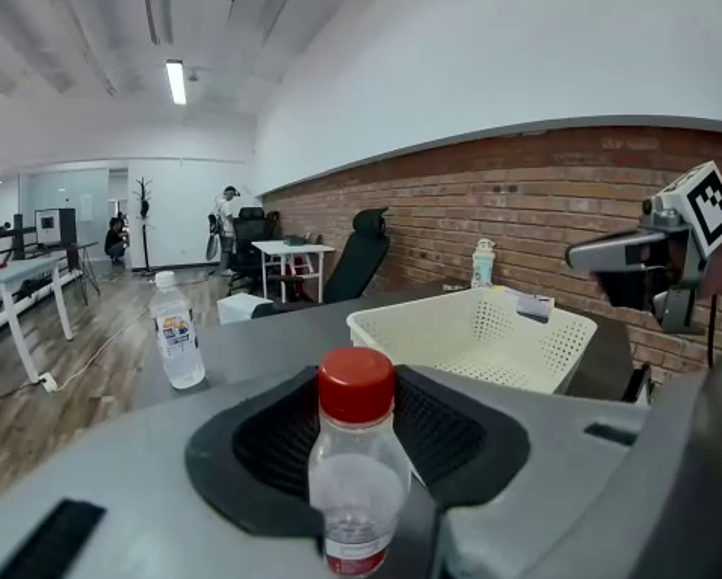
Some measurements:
Which sits closer to the camera, the point at x=166, y=141 or the point at x=317, y=138, in this frame?
The point at x=317, y=138.

Pick the farther one: the point at x=172, y=157 or the point at x=242, y=300.
The point at x=172, y=157.

The point at x=227, y=59 closer than the point at x=271, y=365?
No.

Please tell me the depth of the point at x=192, y=121 as seen from the camera.
2.99 m.

